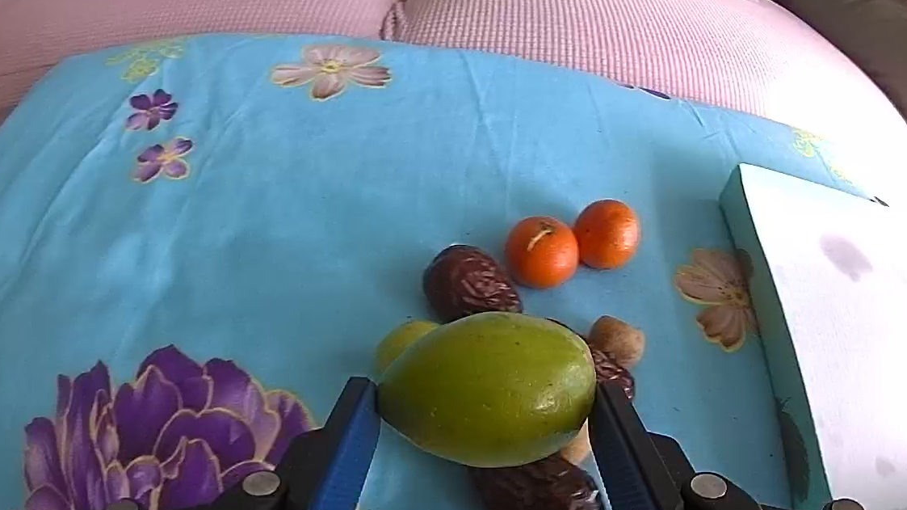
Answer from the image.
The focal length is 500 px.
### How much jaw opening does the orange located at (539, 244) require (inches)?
1.4 in

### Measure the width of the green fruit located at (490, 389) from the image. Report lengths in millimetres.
36 mm

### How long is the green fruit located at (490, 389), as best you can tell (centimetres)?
5.1 cm

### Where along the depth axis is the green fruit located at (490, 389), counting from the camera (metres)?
0.104 m

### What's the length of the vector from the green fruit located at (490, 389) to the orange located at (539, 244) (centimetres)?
13.1 cm

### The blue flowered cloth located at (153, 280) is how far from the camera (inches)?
8.1 in

